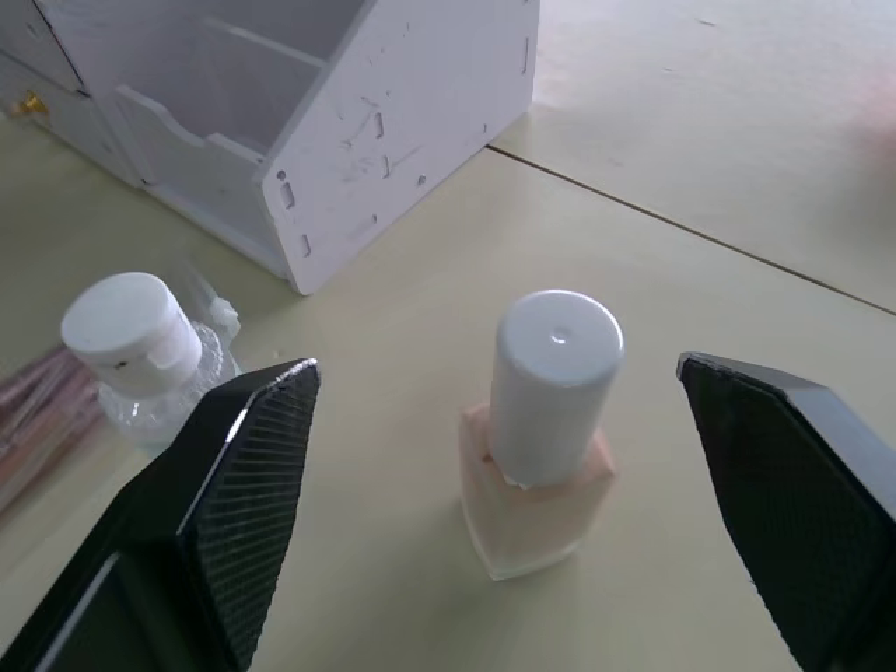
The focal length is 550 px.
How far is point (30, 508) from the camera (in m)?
0.191
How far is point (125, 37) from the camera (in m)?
0.240
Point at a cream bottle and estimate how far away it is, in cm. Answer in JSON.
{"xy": [536, 461], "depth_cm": 12.1}
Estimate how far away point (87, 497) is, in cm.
19.3
